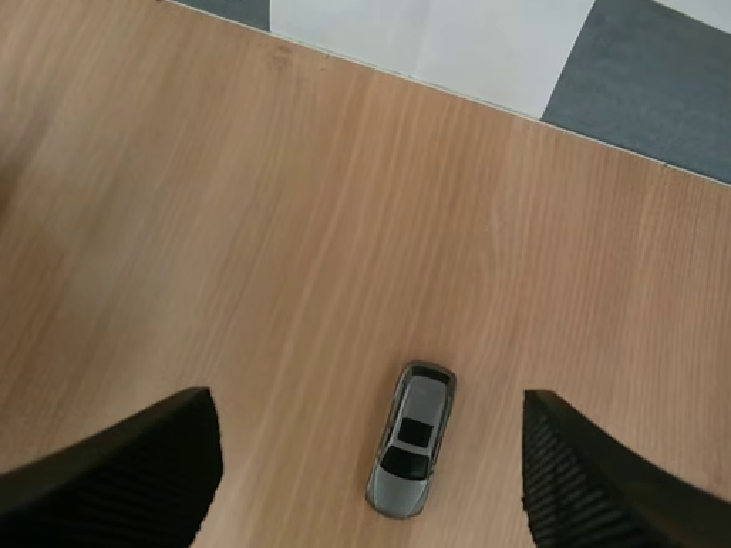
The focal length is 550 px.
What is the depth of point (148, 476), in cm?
8.8
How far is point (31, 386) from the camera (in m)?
0.236
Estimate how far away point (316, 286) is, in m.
0.268
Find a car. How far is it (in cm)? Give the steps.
Location: (424, 390)
Edge pixels: (390, 515), (434, 365)
Apparent span = √((434 - 390)² + (515 - 365)²) = 156 px
Actual span ≈ 6.6 cm
Distance from the camera = focal length × actual span / apparent span = 550 × 6.6 / 156 = 23.3 cm
